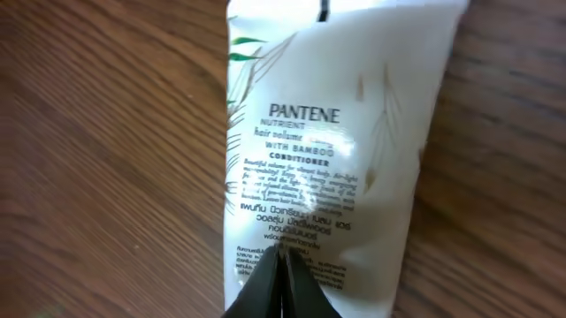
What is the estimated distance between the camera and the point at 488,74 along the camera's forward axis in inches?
3.41

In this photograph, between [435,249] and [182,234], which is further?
[182,234]

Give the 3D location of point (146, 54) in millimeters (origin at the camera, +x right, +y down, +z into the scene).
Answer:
(-64, -49, 136)

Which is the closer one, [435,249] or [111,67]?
[435,249]

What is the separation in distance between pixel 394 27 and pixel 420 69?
0.049 feet

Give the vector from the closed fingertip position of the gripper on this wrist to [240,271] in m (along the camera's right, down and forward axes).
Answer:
(-0.014, 0.006, 0.006)

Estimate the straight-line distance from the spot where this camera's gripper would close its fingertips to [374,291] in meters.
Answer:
0.036

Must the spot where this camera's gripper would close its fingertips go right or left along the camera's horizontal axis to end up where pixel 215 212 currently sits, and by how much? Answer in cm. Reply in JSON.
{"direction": "left", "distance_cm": 3.1}

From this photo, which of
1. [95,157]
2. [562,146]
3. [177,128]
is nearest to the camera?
[562,146]

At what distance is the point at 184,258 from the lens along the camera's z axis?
154mm

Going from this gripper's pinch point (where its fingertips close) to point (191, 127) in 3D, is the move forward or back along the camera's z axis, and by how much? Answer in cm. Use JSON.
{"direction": "forward", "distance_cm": 3.9}

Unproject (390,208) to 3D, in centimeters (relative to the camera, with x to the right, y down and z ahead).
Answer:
(3.6, 1.7, 9.4)

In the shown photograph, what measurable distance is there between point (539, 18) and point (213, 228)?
143 mm

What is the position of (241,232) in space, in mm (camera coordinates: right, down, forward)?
(-13, 26, 99)

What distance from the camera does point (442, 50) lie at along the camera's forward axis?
87 mm

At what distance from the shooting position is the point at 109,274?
184mm

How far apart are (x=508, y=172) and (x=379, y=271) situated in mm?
52

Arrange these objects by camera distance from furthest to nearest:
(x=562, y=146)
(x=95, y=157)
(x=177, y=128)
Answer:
(x=95, y=157)
(x=177, y=128)
(x=562, y=146)

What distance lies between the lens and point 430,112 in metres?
0.091

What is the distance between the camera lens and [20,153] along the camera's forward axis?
0.195m

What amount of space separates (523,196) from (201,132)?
123 mm

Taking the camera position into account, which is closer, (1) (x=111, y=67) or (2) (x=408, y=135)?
(2) (x=408, y=135)

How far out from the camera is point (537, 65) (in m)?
0.082

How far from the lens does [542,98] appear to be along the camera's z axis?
3.26 inches

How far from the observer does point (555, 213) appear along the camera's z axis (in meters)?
0.087

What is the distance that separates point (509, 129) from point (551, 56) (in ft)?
0.071

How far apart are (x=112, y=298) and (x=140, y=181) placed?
0.305 ft
